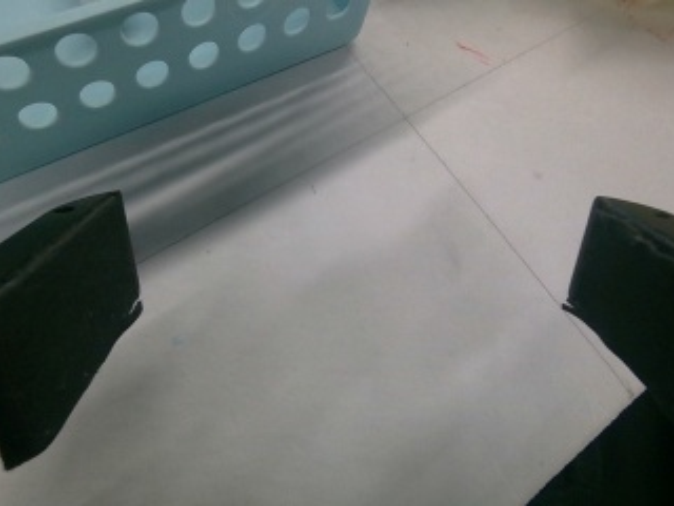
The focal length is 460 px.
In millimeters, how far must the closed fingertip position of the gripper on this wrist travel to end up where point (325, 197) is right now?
37

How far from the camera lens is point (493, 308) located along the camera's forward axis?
13.7 centimetres

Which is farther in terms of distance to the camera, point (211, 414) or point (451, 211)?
point (451, 211)

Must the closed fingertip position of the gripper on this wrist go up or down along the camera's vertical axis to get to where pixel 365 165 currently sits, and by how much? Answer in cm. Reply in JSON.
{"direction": "up", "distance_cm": 2.4}

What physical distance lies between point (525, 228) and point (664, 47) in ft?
0.372

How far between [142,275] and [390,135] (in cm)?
9.0

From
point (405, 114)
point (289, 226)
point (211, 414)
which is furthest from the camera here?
point (405, 114)

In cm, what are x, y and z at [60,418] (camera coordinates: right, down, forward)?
(-4.1, 2.4, 6.6)

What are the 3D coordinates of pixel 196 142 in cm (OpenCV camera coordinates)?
(-4.4, -3.4, 14.1)

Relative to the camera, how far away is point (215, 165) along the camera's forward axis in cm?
13.9

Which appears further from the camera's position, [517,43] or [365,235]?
[517,43]

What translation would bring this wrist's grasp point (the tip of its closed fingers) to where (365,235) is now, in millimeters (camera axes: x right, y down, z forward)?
(7, -1, 32)

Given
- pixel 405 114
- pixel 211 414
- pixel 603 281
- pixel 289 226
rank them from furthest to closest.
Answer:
pixel 405 114, pixel 289 226, pixel 211 414, pixel 603 281

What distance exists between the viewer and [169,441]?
0.366ft

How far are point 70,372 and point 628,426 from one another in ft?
0.458

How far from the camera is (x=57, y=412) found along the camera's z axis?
0.065 metres

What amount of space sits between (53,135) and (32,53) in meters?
0.030

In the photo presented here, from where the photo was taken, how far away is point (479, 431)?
124 mm

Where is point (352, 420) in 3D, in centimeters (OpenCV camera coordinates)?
(0.4, 4.4, 12.0)

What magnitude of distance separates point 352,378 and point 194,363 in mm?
42

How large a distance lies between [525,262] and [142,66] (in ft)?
0.405

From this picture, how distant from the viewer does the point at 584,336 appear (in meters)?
0.138

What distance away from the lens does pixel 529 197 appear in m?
0.153

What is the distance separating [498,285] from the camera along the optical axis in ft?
0.458

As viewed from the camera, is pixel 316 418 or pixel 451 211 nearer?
pixel 316 418

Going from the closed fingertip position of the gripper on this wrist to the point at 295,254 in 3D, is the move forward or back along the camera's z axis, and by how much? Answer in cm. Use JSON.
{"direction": "forward", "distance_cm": 2.6}

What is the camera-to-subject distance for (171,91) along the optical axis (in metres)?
0.131
